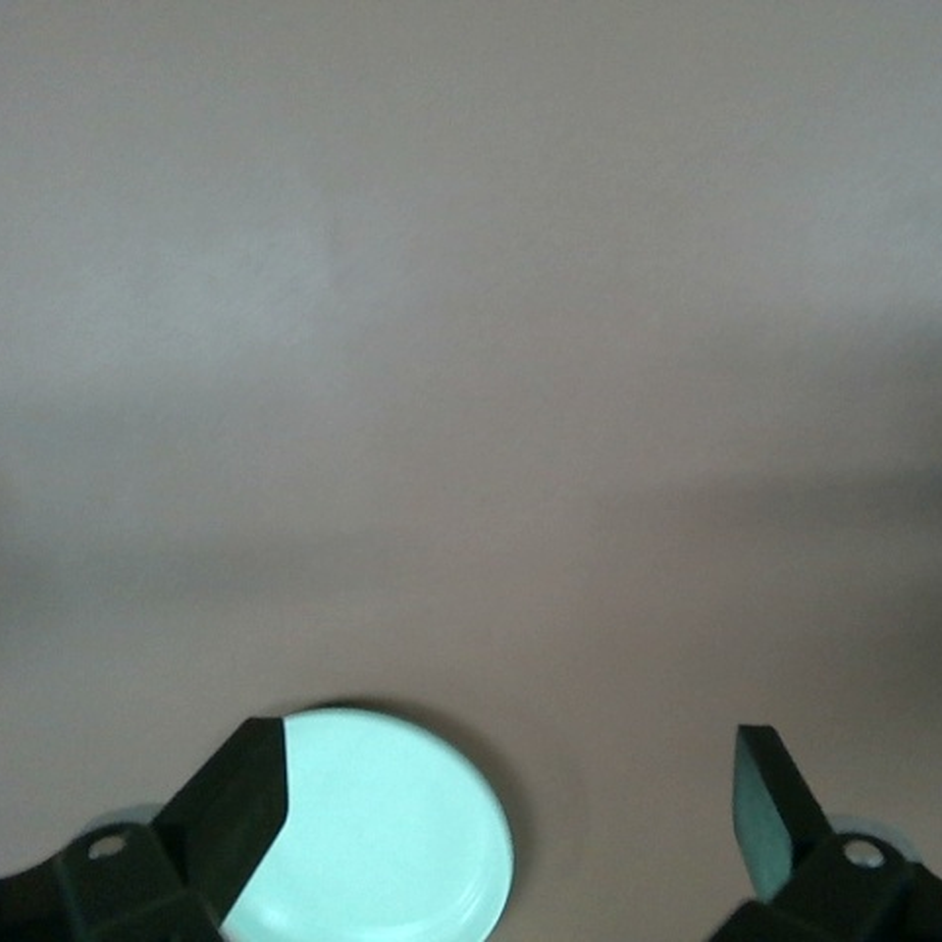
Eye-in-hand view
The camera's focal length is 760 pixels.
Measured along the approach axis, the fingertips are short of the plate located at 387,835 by 0.304 m.
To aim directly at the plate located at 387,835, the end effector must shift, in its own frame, down.
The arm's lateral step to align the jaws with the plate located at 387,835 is 0.100 m to the left.
